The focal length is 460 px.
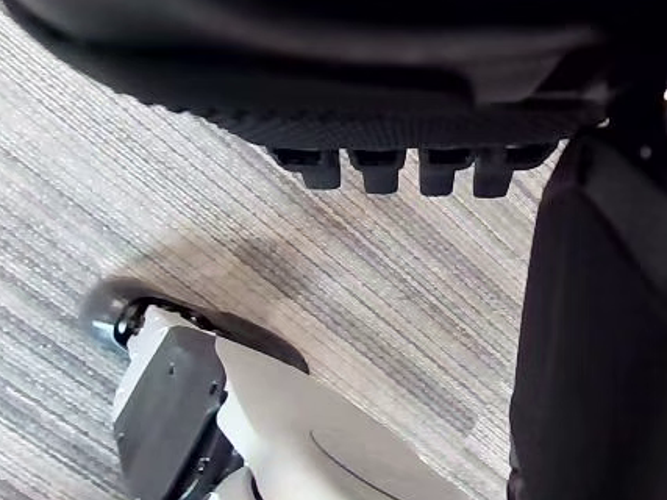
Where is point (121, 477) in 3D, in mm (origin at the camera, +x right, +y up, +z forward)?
(-173, -189, 431)

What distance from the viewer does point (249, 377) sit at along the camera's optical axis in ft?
0.733

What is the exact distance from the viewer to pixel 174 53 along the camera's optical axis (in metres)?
0.057

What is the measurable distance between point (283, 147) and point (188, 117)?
0.378 meters

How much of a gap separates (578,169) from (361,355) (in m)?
0.412

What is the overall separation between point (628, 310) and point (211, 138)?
0.427 metres

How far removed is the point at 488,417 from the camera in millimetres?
476

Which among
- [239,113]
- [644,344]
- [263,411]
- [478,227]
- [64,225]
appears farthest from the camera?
[478,227]

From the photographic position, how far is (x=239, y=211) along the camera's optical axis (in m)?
0.440

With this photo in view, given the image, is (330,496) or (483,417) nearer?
(330,496)

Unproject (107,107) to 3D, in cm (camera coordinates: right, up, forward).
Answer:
(-18.8, 12.1, 42.6)

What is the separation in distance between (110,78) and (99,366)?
41.6 centimetres

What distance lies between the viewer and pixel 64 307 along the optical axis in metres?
0.426

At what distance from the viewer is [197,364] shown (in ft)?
0.843

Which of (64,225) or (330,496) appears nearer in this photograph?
(330,496)

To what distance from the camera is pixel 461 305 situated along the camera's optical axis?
0.477 meters

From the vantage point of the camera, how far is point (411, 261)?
1.539 feet

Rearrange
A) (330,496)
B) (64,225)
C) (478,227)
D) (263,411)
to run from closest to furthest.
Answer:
1. (330,496)
2. (263,411)
3. (64,225)
4. (478,227)

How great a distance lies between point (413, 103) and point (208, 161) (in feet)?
1.314

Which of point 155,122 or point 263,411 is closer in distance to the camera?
point 263,411

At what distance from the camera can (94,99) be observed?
1.392 feet

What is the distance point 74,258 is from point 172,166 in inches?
4.23

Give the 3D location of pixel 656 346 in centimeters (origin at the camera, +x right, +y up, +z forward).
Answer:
(3.4, -1.0, 4.4)
